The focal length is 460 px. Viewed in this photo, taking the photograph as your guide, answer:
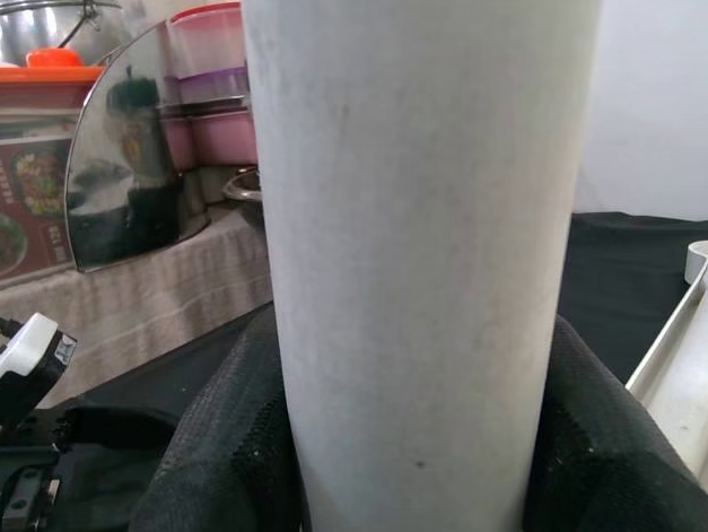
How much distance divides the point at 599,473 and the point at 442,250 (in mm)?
34

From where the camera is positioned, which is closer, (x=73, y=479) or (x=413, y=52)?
(x=413, y=52)

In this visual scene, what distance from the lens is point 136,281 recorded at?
56.7cm

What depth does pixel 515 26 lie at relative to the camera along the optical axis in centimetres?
4.7

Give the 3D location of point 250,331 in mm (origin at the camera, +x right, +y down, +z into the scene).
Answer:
(-17, 11, 75)

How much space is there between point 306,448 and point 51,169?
565mm

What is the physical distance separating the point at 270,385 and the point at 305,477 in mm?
14

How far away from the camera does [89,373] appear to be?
1.762 ft

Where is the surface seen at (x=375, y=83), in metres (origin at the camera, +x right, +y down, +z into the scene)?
(0.002, -0.020, 0.049)

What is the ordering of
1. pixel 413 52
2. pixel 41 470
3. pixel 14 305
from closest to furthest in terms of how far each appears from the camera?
pixel 413 52, pixel 41 470, pixel 14 305

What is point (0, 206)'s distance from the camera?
0.469 metres

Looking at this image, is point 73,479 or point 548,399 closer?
point 548,399

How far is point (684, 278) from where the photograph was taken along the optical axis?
0.435 metres

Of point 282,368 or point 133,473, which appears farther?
point 133,473

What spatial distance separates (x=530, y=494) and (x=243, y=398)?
0.043 m

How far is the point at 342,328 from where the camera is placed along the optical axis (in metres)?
0.053

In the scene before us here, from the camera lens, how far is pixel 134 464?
27.9 cm

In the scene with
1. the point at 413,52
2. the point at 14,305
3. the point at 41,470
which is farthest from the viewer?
the point at 14,305

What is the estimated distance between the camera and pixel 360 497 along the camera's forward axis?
0.059 m

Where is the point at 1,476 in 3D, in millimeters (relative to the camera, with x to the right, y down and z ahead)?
(-168, 100, 216)

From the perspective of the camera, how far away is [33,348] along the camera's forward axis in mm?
220

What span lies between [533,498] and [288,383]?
1.51 inches
